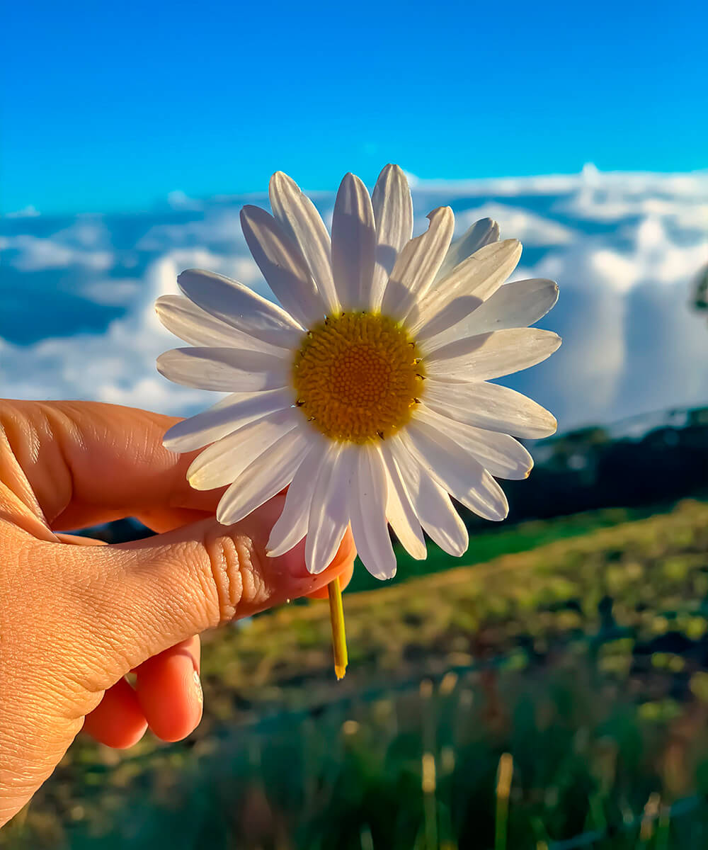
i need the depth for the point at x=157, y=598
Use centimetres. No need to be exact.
19 centimetres.

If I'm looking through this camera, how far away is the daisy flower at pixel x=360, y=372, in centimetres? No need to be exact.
18 centimetres.

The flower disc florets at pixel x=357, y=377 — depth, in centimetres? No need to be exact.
18 centimetres.

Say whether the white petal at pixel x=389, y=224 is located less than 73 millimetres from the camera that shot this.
No.

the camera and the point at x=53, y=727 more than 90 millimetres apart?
Yes.

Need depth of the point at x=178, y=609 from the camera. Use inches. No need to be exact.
8 inches.

